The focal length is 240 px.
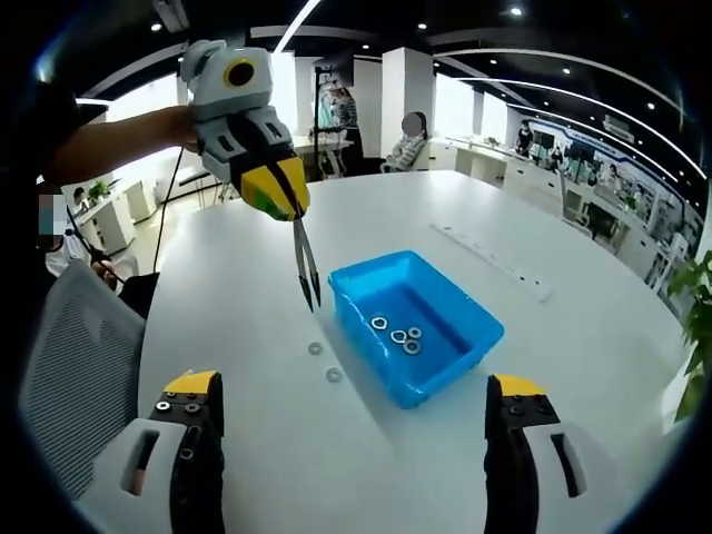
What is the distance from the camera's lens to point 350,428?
0.172 meters

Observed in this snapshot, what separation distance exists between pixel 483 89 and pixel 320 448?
643.3 centimetres

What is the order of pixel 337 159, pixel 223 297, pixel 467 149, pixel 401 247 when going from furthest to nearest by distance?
pixel 467 149
pixel 337 159
pixel 401 247
pixel 223 297

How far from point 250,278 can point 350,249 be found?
0.176m

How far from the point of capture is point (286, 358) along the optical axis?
9.09 inches

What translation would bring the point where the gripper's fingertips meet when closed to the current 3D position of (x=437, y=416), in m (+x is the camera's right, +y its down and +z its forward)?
(0.070, 0.071, 0.052)

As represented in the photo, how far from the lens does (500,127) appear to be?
4.316 meters

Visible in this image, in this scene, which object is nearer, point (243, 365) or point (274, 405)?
point (274, 405)

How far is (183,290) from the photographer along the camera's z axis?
31.0 cm

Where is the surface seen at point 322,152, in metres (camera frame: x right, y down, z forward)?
(-0.352, -1.193, 2.120)

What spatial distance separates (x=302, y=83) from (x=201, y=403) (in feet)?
14.362

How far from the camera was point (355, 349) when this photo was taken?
0.799 feet

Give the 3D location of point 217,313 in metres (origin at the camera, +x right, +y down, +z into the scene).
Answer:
(-0.191, 0.056, 0.277)

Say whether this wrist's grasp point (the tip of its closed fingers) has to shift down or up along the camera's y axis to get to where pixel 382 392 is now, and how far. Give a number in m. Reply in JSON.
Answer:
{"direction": "down", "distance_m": 0.052}

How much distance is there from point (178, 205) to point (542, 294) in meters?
4.352

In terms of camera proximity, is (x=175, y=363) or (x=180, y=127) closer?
(x=180, y=127)

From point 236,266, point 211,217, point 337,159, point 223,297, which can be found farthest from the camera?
point 337,159

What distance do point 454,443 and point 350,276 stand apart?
21.3 centimetres

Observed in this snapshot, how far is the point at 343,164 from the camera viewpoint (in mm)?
2299

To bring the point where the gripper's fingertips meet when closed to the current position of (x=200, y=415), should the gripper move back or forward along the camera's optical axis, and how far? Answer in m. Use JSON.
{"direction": "back", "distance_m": 0.064}

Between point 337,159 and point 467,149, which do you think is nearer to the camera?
point 337,159

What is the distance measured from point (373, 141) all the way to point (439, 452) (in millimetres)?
4666

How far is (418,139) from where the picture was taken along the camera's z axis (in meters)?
1.782

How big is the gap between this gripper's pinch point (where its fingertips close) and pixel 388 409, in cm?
9.2

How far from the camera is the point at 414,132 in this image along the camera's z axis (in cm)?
182.2

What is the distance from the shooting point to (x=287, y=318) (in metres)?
0.277

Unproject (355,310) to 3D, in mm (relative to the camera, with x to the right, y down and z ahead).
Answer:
(-2, 37, 222)
